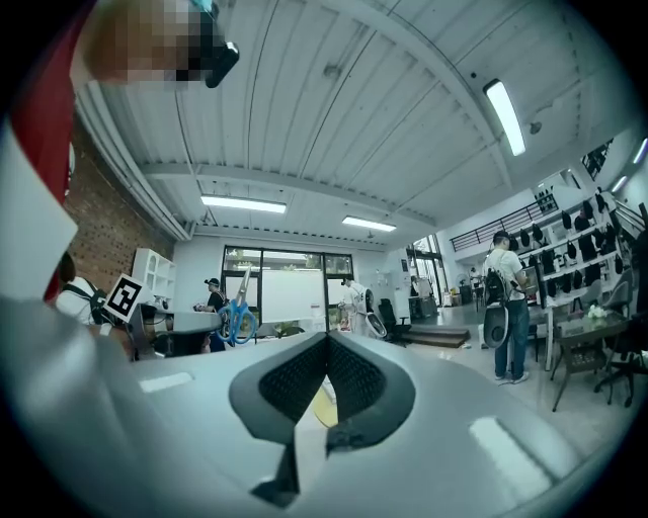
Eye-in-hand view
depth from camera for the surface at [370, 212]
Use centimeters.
288.7
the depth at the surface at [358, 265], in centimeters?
427.4
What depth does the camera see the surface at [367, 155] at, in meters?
1.601
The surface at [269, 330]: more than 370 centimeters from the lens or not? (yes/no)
no
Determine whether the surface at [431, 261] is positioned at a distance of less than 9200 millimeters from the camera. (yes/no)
yes
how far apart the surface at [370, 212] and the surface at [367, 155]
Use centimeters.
138.8
